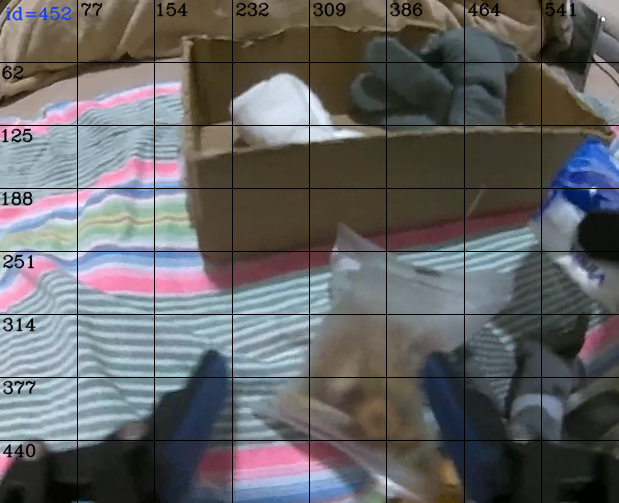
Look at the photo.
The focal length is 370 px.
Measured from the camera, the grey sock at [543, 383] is 12.7 centimeters away.
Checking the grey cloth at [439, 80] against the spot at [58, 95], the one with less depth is the grey cloth at [439, 80].
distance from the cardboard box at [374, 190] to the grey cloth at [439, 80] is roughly 12.1 centimeters
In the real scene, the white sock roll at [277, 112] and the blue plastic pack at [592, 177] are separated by 15.4 centimeters, point to point.
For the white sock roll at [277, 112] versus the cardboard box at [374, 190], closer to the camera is the cardboard box.
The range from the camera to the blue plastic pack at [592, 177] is 11.2 centimeters.
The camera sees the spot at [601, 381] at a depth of 16.0 centimeters.
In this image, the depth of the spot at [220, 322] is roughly 15.5 centimeters.
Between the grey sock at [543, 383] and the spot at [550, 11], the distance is 71.8 centimeters.
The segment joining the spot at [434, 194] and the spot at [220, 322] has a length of 11.5 centimeters.
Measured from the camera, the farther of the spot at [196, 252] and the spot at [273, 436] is the spot at [196, 252].
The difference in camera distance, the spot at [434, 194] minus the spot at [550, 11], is -30.9 centimeters.
